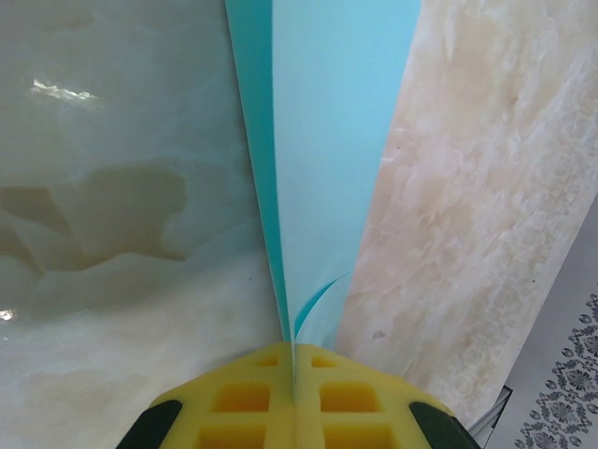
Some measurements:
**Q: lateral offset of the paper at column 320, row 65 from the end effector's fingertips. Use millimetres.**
7 millimetres right

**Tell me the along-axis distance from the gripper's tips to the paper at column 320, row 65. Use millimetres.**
around 49 millimetres

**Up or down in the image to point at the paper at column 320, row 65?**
up

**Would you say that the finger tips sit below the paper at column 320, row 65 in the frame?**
yes

